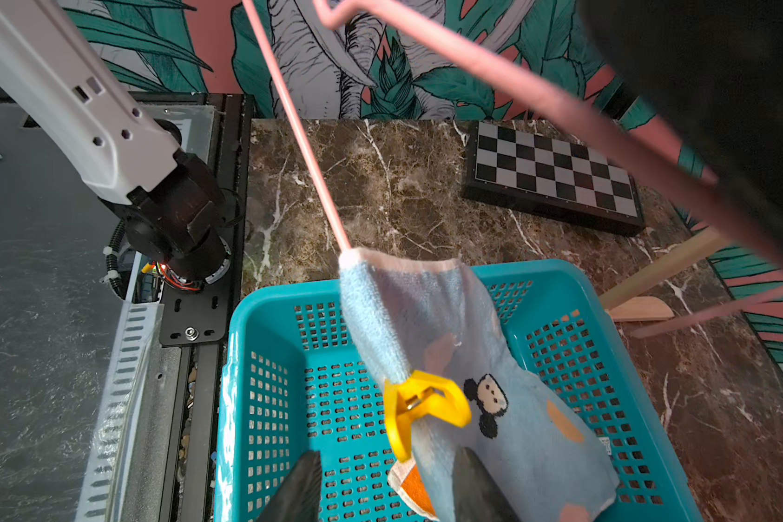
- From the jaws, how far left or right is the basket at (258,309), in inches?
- 4.3in left, approximately.
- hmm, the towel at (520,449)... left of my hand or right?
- The towel at (520,449)? right.
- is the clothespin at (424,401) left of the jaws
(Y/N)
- N
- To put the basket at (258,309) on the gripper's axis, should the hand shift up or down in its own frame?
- Move the gripper down.
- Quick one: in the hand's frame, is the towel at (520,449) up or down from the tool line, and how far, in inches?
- Move the gripper 5.7in down.
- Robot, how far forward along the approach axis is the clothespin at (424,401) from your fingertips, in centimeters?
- 2.4cm or so.
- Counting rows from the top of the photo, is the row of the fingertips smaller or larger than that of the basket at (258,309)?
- The row number is larger for the fingertips.
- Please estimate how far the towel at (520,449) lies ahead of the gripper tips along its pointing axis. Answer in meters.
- Close to 0.117m.
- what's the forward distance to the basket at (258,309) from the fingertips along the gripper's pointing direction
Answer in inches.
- 6.8in from the fingertips.
